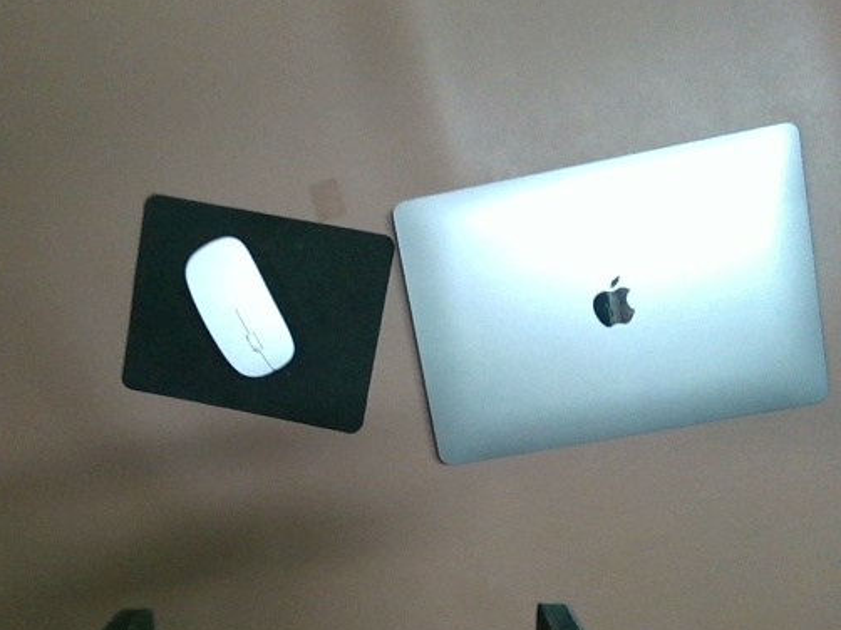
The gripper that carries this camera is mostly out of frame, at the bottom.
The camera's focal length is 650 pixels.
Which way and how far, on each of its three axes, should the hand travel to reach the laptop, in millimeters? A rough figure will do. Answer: Shift 191 millimeters to the right, 95 millimeters up and 339 millimeters forward.
